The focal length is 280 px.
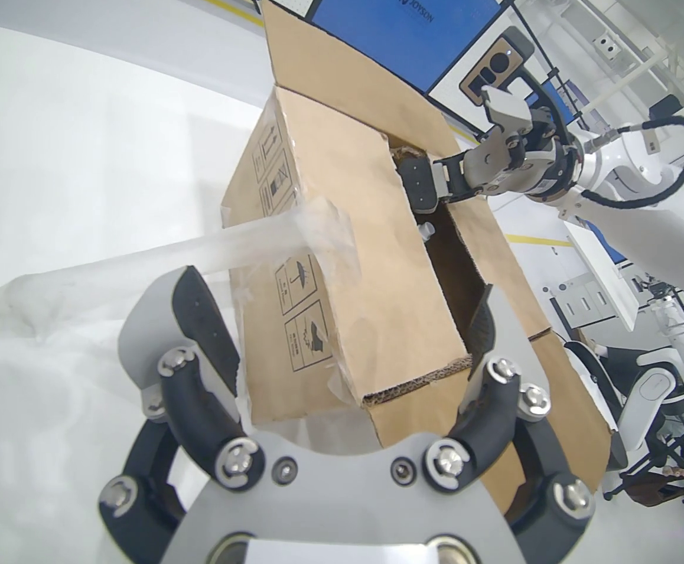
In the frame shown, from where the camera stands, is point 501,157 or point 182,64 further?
point 182,64

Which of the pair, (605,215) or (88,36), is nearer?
(605,215)

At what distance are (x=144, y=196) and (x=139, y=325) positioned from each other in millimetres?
263

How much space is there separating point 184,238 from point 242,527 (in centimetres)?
28.6

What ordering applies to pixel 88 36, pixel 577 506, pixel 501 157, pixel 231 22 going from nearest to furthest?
pixel 577 506 → pixel 501 157 → pixel 88 36 → pixel 231 22

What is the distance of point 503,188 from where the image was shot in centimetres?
27.2

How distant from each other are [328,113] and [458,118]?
3742mm

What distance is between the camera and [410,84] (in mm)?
2640

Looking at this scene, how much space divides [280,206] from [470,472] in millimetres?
187

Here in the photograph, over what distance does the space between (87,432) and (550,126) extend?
40.5 cm

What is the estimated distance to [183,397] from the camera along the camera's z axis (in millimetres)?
75

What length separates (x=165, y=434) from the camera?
8.0cm

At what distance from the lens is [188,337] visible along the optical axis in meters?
0.085

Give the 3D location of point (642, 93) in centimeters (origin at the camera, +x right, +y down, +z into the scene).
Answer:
(561.0, -352.1, 445.8)

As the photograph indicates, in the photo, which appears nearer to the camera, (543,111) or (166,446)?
(166,446)

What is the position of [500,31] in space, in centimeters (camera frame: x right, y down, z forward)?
(142.6, -226.1, 230.0)

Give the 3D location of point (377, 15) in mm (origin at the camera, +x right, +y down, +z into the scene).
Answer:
(266, -2032, 1988)

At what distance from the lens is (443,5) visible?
200.5 centimetres

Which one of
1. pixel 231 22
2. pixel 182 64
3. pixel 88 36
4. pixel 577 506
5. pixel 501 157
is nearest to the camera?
pixel 577 506

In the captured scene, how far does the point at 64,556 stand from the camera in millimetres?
158

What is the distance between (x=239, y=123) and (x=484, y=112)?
3817mm

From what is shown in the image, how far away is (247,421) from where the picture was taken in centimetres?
25.5

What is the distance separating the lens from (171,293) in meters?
0.089
